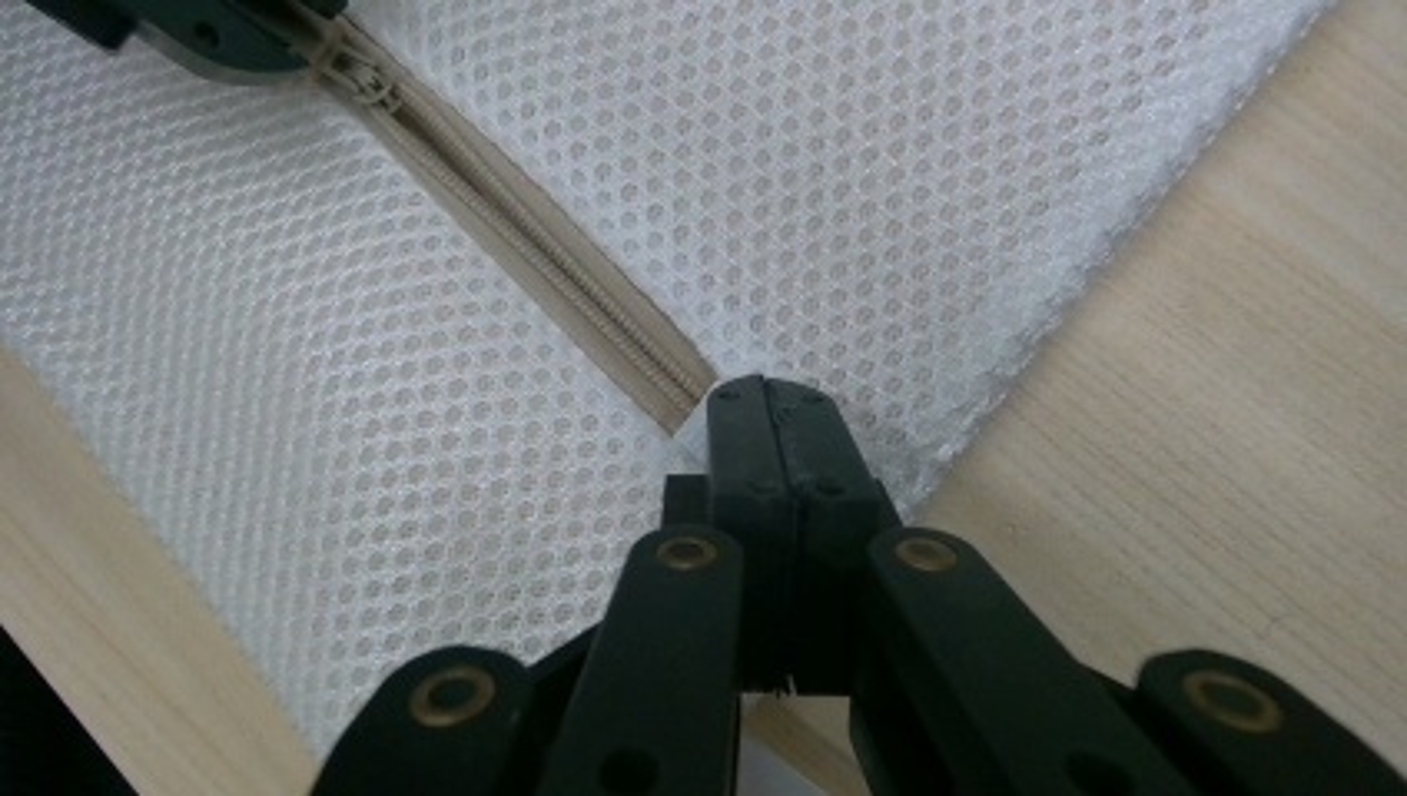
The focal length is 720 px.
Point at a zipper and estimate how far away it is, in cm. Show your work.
Location: (628, 336)
Endpoints: (484, 244), (541, 189)
Apparent span = sqrt((541 - 484)^2 + (244 - 189)^2) = 79 px
Physical span ≈ 1.3 cm
Depth = focal length * physical span / apparent span = 720 * 1.3 / 79 = 11.8 cm
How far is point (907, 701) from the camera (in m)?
0.062
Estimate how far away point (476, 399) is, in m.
0.116
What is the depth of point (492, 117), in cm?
12.2
